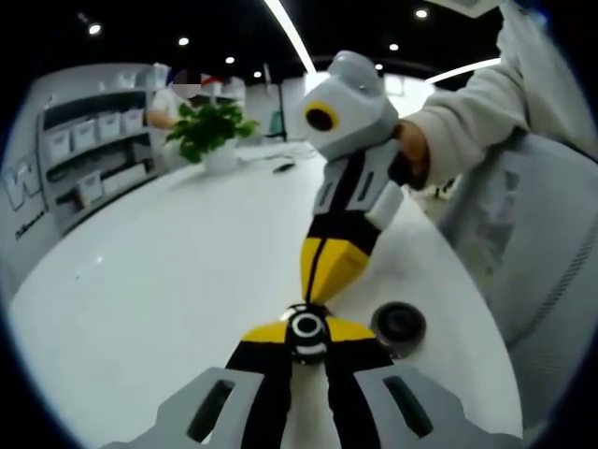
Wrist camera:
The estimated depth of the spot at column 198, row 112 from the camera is 0.586 m.
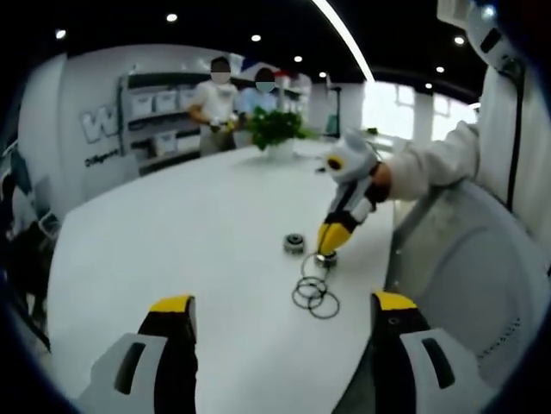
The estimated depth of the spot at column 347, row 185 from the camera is 0.292 m.
